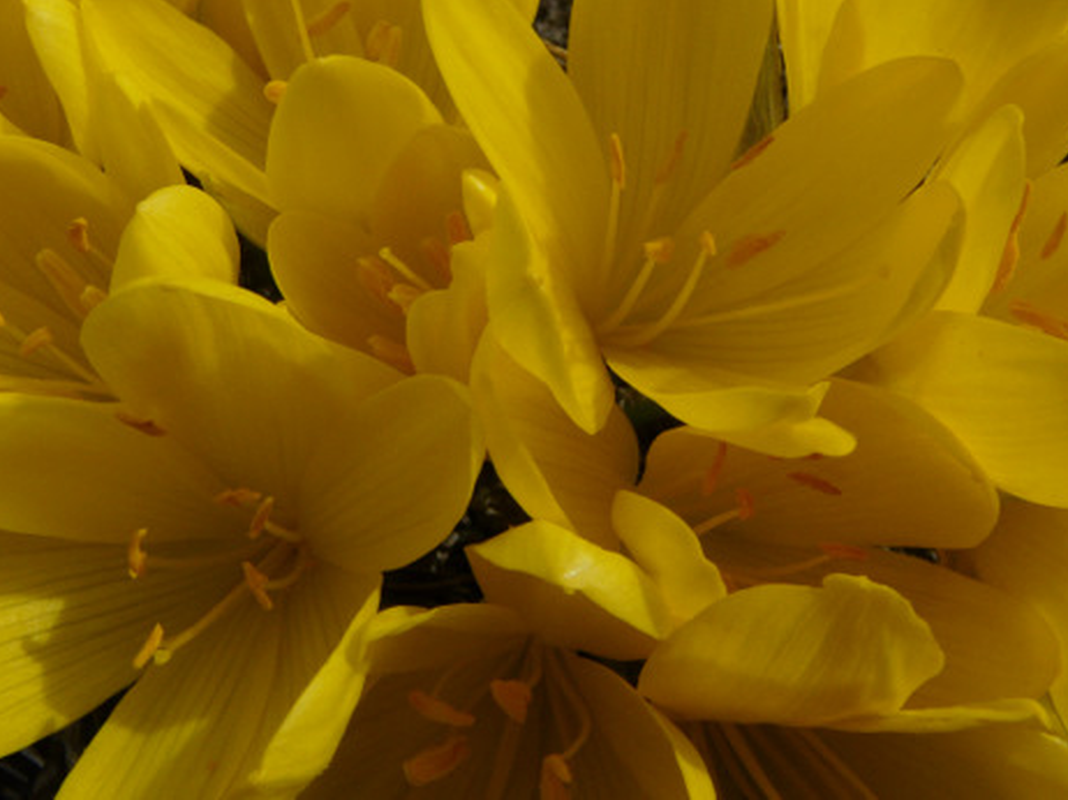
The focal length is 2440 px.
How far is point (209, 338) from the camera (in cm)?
23.3
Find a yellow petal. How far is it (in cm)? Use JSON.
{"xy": [794, 657], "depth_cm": 22.2}
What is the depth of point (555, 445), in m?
0.241
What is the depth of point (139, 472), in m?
0.246
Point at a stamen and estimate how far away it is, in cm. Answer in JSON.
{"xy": [683, 292], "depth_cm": 25.3}
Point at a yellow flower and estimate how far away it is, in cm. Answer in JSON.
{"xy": [676, 179], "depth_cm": 26.7}
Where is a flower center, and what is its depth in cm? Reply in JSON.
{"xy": [250, 558], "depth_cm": 25.6}
